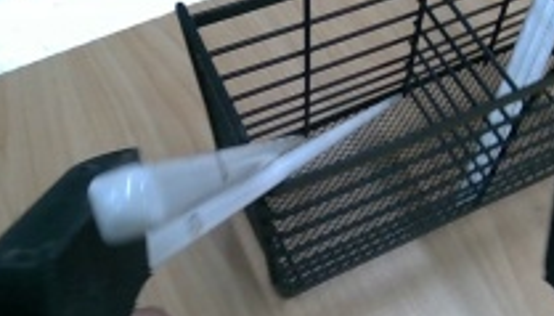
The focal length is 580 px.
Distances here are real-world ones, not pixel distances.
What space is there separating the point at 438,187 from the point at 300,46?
0.15m

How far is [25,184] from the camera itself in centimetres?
34.1

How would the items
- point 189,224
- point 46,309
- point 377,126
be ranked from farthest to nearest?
point 377,126, point 189,224, point 46,309

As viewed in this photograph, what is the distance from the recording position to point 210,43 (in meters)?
0.39

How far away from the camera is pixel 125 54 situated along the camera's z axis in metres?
0.39

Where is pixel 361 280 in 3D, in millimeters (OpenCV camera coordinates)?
(43, 62, 291)

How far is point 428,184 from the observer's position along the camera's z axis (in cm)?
31.8

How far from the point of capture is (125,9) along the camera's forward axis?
130.1 centimetres

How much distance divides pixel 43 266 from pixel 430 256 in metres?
0.26

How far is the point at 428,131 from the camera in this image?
0.19m

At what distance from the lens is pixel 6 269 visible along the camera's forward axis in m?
0.07

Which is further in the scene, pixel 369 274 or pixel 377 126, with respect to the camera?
pixel 377 126

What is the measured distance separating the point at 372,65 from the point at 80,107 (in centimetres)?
18.8

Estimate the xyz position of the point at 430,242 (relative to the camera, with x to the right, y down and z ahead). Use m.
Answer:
(0.080, 0.044, 0.299)

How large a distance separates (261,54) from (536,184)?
0.618ft

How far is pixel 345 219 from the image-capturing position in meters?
0.31

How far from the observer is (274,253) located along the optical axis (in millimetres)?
258

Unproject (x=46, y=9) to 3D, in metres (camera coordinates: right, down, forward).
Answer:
(-0.526, -0.340, 1.328)

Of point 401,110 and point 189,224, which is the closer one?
point 189,224

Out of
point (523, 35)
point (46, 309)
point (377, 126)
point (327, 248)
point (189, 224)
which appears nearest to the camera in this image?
point (46, 309)

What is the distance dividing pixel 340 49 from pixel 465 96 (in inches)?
3.45

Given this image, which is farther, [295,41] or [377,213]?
[295,41]

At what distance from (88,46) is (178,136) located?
10.7 centimetres
